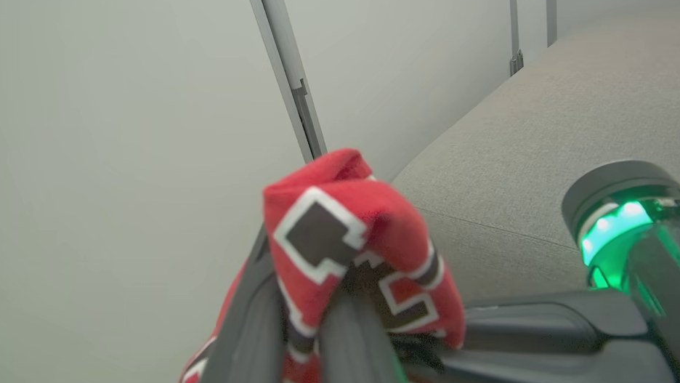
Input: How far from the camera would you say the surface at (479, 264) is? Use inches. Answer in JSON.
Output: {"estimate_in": 18.3}
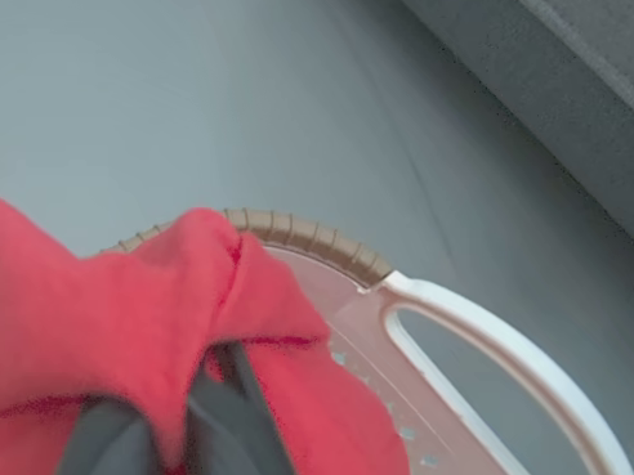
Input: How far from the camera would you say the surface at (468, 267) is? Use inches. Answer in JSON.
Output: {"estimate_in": 16.7}
